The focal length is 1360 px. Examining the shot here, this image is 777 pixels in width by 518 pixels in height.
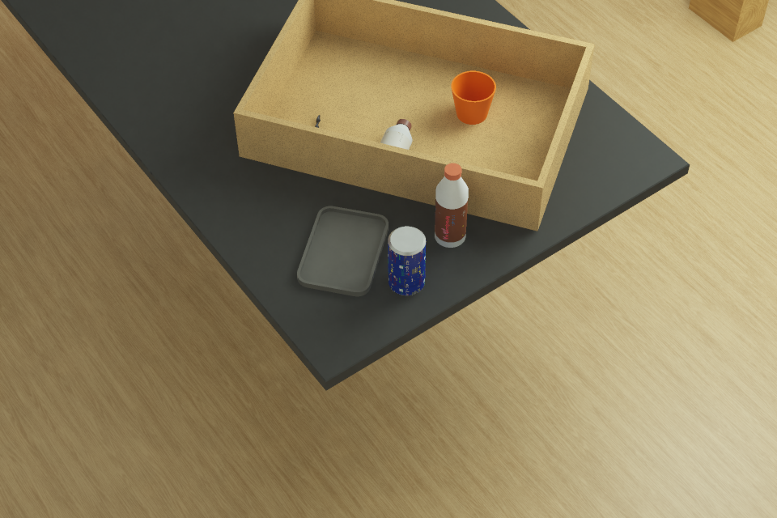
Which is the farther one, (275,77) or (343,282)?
(275,77)

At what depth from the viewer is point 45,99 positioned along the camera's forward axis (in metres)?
3.611

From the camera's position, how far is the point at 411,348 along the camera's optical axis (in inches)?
121.96

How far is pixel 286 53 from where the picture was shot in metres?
2.723

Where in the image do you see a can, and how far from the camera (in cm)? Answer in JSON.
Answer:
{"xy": [406, 261], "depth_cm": 234.7}

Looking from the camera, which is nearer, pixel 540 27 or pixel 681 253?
pixel 681 253

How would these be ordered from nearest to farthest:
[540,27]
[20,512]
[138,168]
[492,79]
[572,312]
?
[492,79] → [20,512] → [572,312] → [138,168] → [540,27]

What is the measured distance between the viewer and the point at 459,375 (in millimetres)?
3051

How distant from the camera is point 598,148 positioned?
2654 millimetres

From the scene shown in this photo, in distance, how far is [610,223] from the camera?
3.328m

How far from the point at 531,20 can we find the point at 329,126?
128.6 centimetres

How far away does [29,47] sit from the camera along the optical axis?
374.1 centimetres

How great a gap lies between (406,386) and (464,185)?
758 mm

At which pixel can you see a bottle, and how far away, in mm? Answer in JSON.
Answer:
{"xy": [451, 208], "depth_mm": 2413}

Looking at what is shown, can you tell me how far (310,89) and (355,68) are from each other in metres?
0.110

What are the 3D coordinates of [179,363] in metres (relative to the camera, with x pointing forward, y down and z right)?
(3.076, 0.236, -0.474)

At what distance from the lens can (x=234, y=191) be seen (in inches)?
101.92

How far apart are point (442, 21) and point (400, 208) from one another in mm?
430

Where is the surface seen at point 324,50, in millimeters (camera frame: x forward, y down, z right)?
(2830, -435, -134)
